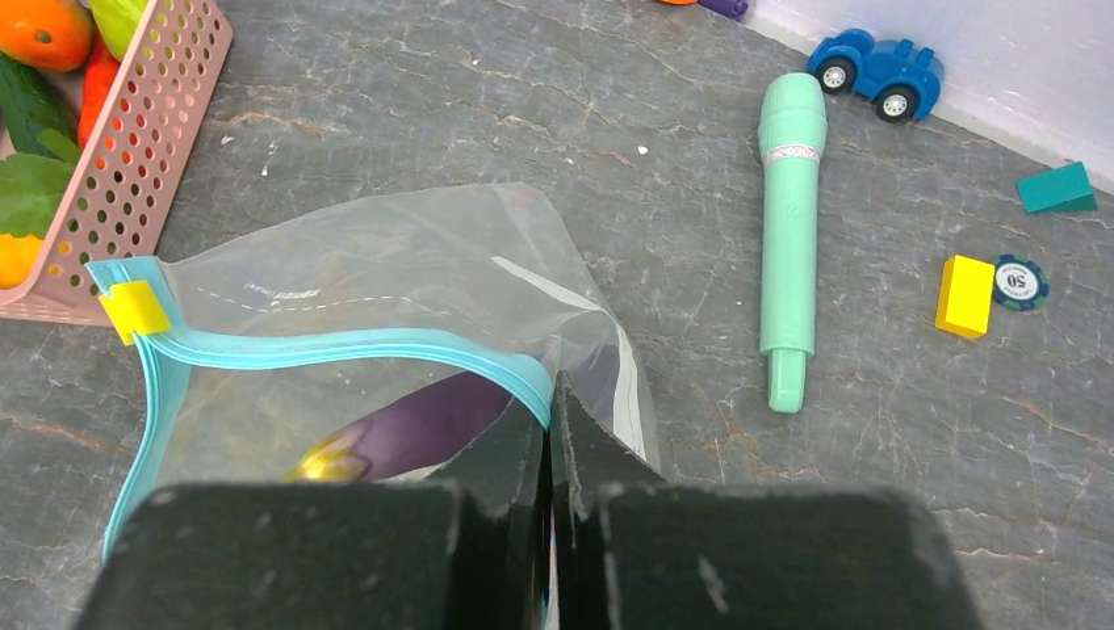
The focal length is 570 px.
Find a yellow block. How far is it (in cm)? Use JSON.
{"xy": [968, 274], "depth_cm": 36.8}
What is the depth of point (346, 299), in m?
0.393
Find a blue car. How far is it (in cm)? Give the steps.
Position in the image: (891, 72)
Edge pixels: (816, 49), (938, 96)
Apparent size = sqrt((938 - 816)^2 + (96 - 49)^2) = 131 px
True size: about 9.1 cm
Depth = focal length * true size / apparent size = 570 * 9.1 / 131 = 39.6 cm
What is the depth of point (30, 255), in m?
0.340
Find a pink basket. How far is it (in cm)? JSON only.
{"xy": [117, 200], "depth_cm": 36.7}
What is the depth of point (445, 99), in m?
0.448
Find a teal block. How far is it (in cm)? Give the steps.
Position in the image: (1058, 190)
Edge pixels: (1048, 170), (1062, 211)
Apparent size = sqrt((1062 - 1048)^2 + (211 - 170)^2) = 43 px
True size: about 3.0 cm
Depth = focal length * true size / apparent size = 570 * 3.0 / 43 = 39.8 cm
